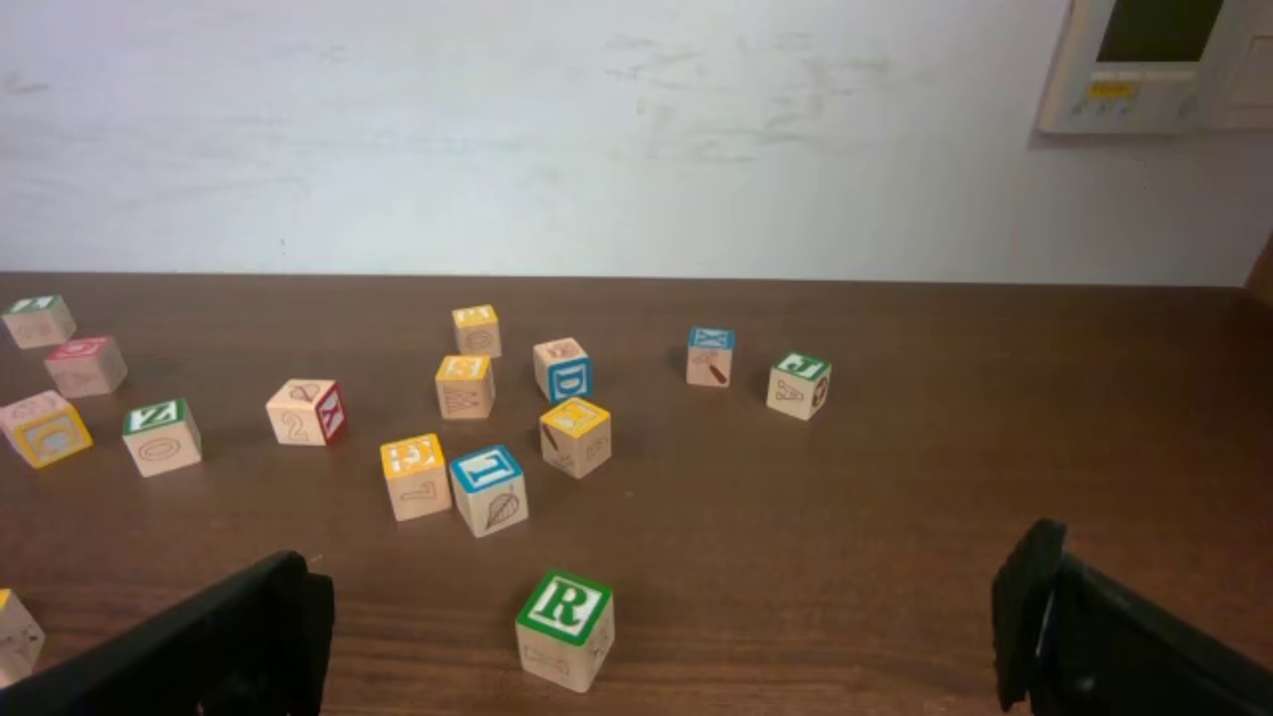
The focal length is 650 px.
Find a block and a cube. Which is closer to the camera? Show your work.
Block: pixel (567, 613), depth ≈ 25.7 cm
Cube: pixel (571, 424), depth ≈ 36.6 cm
Depths: 25.7 < 36.6
Closer to the camera: block
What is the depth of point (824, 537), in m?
0.331
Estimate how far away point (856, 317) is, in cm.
55.3
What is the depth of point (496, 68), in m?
0.535
